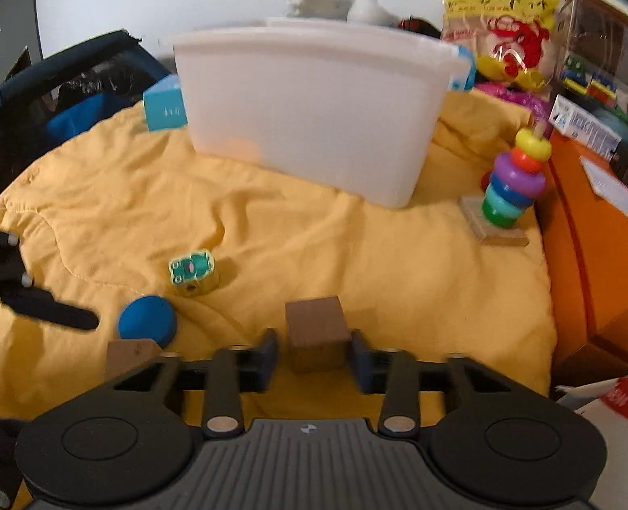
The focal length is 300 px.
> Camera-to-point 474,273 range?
Roughly 19.2 centimetres.
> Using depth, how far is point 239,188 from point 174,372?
Roughly 17.1 centimetres.
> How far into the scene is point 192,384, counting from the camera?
Roughly 8.2 centimetres.
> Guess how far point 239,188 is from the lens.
Roughly 22.3 centimetres.
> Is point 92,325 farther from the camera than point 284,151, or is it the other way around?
Point 284,151.
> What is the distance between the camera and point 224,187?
Roughly 22.4 centimetres.
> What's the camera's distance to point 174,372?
Roughly 7.6 centimetres.
